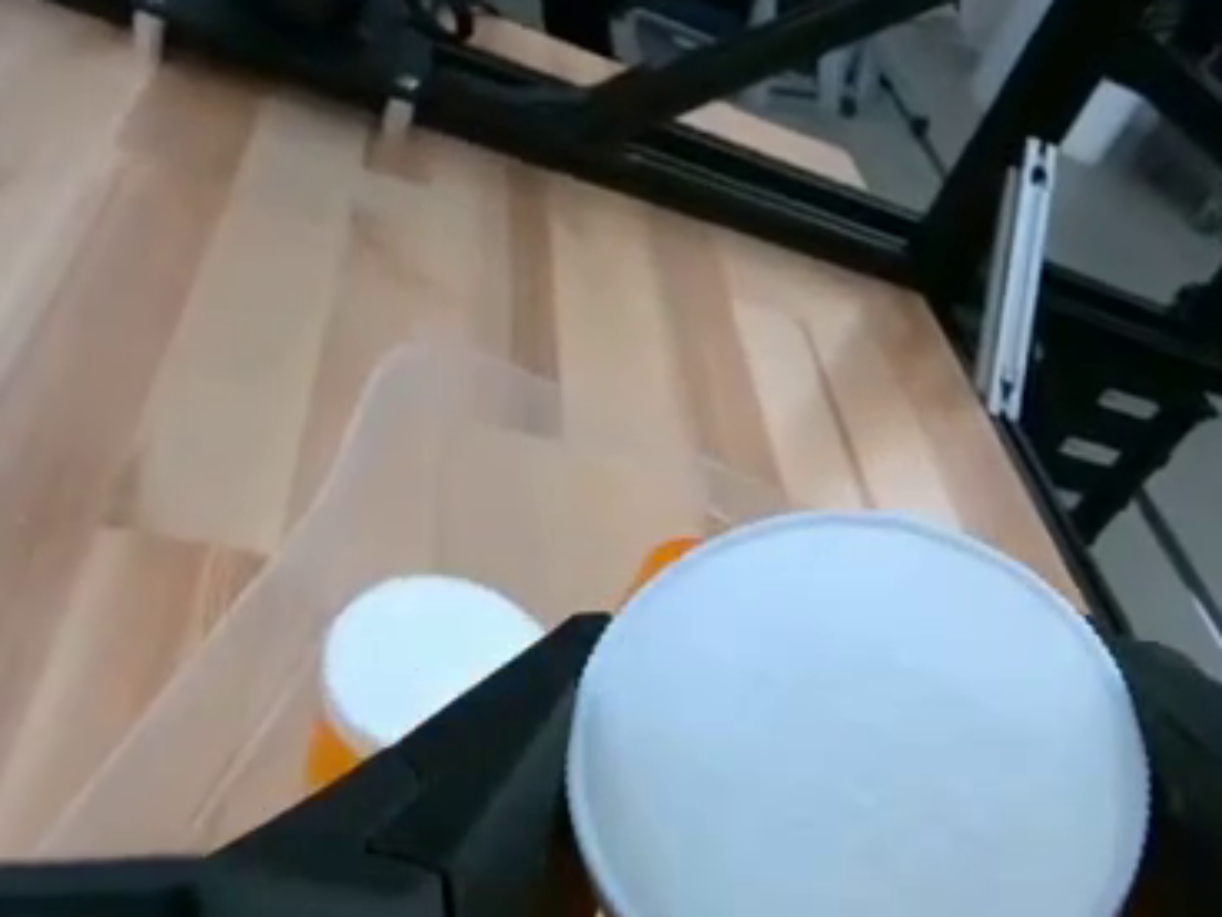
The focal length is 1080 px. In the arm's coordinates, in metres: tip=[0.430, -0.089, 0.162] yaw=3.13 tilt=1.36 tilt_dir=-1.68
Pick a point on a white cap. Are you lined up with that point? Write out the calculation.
White cap: pixel (865, 775)
Going straight down, the gripper lands at: (841, 668)
Error right in the picture: about -0.004 m
Error up in the picture: about -0.022 m
Picture right, in the arm's axes = (cos(yaw), sin(yaw)) = (cos(3.13), sin(3.13)) = (-1.000, 0.012)
Picture up, in the arm's axes = (-sin(yaw), cos(yaw)) = (-0.012, -1.000)
Move = error right * picture right + error up * picture up = -0.004 * (-1.000, 0.012) + (-0.022) * (-0.012, -1.000) = (0.004, 0.022) m
New position = tip + move = (0.430, -0.089) + (0.004, 0.022) = (0.434, -0.067) m
Distance to move = sqrt(0.004^2 + 0.022^2) = 0.022 m
Lined up (within 0.02 m)? 0.022 >= 0.02, so no
